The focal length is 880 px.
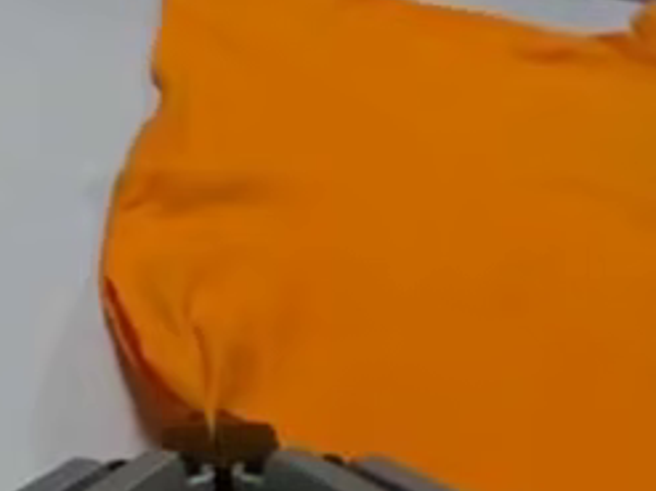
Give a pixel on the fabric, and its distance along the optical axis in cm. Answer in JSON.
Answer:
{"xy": [203, 351], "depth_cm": 27.4}

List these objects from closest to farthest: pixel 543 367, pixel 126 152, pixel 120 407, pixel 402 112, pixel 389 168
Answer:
pixel 120 407
pixel 543 367
pixel 126 152
pixel 389 168
pixel 402 112

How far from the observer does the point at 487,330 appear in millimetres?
333

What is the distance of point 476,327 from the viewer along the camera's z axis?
0.331 m

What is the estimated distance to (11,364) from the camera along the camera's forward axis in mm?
253

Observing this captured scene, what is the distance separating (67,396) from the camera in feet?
0.819

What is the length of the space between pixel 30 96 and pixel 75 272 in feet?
0.409

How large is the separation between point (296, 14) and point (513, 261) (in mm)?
232

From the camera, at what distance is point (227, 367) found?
10.76 inches

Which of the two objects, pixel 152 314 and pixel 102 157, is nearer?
pixel 152 314

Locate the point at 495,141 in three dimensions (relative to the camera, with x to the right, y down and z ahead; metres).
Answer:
(0.083, -0.053, 0.463)

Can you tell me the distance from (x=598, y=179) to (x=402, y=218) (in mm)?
130

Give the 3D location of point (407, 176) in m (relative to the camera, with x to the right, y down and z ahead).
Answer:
(0.034, -0.031, 0.408)

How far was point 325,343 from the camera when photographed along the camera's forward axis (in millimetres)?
301

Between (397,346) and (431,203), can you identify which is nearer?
(397,346)

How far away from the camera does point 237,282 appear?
1.007 ft

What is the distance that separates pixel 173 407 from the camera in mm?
259

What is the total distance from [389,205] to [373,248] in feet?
0.117
